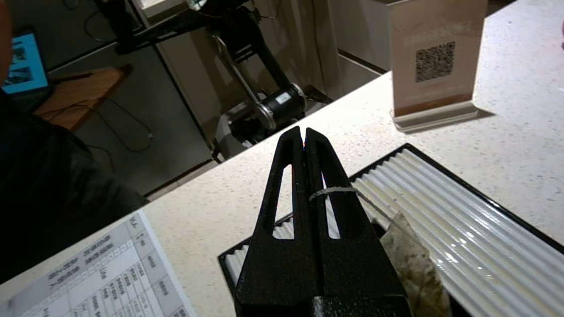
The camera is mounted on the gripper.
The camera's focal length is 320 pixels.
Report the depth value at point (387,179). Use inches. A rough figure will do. 7 in
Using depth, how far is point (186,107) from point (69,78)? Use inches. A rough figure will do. 25 in
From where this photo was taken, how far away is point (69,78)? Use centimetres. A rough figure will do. 107 cm
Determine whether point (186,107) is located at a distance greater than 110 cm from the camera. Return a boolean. True
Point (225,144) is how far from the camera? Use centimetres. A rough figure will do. 154 cm
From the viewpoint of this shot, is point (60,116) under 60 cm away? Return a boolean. False
